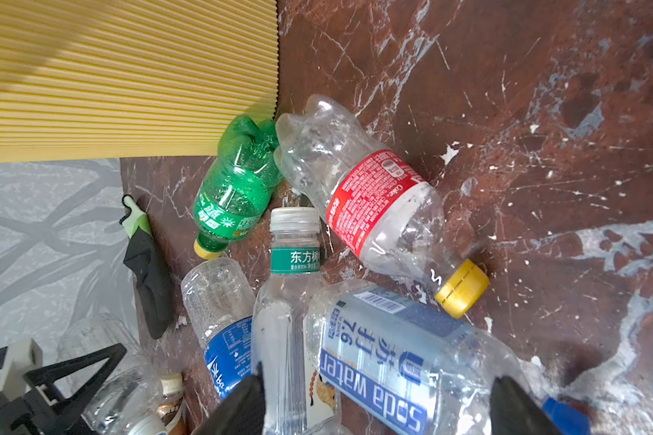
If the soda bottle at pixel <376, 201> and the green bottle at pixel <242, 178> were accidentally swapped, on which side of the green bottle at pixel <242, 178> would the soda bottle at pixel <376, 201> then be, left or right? left
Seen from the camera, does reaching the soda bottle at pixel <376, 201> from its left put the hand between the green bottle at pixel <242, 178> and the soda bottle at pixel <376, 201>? yes
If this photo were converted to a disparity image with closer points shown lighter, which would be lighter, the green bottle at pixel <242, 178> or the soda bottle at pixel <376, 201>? the soda bottle
